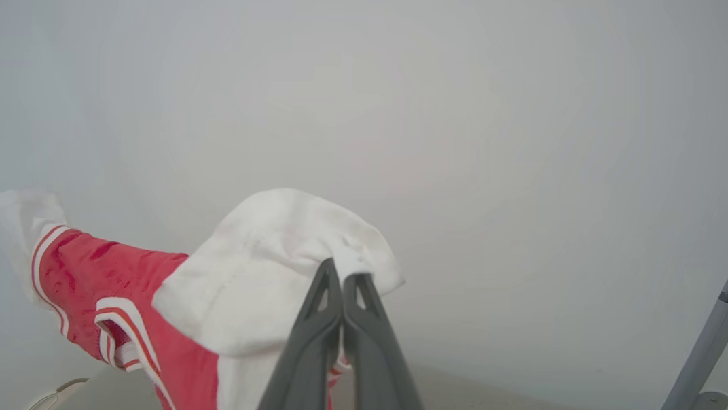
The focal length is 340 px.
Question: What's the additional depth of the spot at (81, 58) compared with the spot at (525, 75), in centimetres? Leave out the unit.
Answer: 12.2

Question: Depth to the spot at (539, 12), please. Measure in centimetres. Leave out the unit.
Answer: 38.7

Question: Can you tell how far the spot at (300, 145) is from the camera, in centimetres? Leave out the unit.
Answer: 52.2

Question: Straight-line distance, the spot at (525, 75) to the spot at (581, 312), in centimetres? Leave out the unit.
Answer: 36.5

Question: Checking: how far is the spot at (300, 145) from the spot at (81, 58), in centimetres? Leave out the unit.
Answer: 41.6

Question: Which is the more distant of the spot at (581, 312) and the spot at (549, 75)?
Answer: spot at (581, 312)

